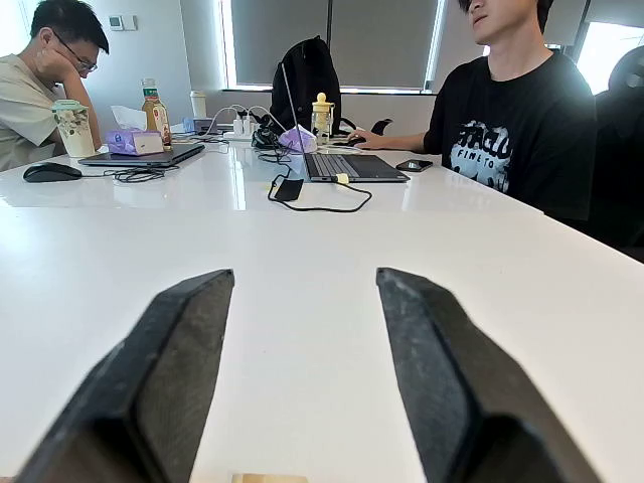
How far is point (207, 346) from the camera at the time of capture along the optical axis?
0.079 metres

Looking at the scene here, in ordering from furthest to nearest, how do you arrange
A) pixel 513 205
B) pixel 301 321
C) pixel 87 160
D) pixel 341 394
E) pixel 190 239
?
pixel 87 160 → pixel 513 205 → pixel 190 239 → pixel 301 321 → pixel 341 394

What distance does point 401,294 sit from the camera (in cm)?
8.0

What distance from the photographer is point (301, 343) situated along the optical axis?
22.6cm

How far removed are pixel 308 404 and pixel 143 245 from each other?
294 millimetres

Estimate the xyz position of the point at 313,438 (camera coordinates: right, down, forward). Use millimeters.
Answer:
(-2, 96, 164)

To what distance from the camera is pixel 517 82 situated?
71.9 centimetres

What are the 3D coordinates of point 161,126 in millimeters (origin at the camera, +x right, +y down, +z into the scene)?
(-438, -376, 866)

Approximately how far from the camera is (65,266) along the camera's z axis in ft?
1.056

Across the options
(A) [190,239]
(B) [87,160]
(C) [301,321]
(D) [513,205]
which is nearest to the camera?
(C) [301,321]

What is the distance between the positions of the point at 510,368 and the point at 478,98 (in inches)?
37.23

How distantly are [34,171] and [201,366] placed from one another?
0.790 meters

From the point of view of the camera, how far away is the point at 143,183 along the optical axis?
2.026ft

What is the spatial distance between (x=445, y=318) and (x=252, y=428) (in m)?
0.146

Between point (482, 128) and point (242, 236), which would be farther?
point (482, 128)

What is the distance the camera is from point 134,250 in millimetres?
354

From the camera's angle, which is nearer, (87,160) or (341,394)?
(341,394)

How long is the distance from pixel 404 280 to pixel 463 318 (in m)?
0.021

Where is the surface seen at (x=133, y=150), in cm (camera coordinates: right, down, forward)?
(-48.3, -28.8, 80.9)

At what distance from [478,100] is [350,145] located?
1.381 feet

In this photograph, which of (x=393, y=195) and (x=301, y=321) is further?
(x=393, y=195)

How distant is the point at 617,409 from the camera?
180 millimetres

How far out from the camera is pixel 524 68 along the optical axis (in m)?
0.716
